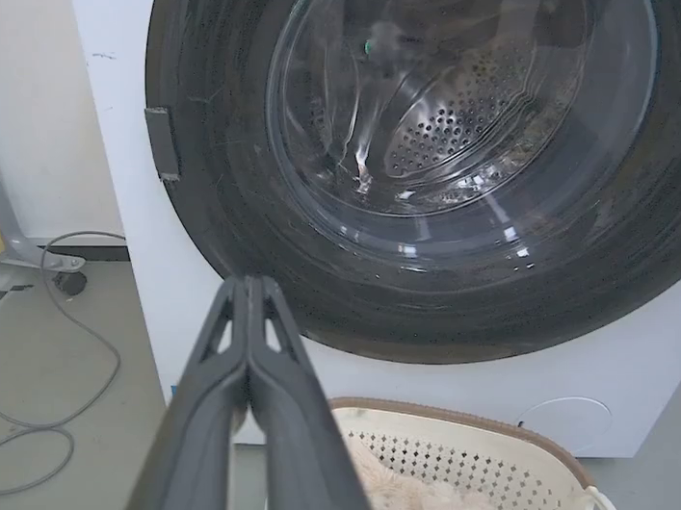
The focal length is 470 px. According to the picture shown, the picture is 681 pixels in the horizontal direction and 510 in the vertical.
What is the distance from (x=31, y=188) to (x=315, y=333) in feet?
2.952

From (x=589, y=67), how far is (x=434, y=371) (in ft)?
1.112

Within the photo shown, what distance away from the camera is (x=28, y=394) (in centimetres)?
74.0

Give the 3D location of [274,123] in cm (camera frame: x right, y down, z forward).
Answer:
(-6.1, -11.9, 42.7)

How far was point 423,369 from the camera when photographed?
565 millimetres

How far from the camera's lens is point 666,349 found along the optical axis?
1.833 feet

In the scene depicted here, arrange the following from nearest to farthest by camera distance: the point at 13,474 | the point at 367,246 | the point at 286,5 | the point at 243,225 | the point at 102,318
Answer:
the point at 286,5
the point at 243,225
the point at 367,246
the point at 13,474
the point at 102,318

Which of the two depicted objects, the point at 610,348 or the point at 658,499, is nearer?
the point at 610,348

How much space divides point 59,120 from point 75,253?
335 mm

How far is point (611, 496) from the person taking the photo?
25.48 inches

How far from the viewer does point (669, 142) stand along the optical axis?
1.368ft

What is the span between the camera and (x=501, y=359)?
50.4 centimetres

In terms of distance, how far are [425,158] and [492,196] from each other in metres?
0.079

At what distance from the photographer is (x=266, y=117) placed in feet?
1.372

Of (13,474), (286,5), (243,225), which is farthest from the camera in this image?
(13,474)

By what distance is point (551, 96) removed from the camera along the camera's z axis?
0.463m

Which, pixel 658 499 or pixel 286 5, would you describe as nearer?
pixel 286 5

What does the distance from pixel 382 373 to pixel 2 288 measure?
3.130ft

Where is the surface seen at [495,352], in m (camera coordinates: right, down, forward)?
(0.152, 0.098, 0.498)

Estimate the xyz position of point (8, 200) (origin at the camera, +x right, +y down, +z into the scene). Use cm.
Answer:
(-76.1, -12.7, 97.7)

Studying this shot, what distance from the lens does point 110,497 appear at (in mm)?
594

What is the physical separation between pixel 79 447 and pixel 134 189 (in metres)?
0.468

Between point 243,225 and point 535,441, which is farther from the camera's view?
point 535,441
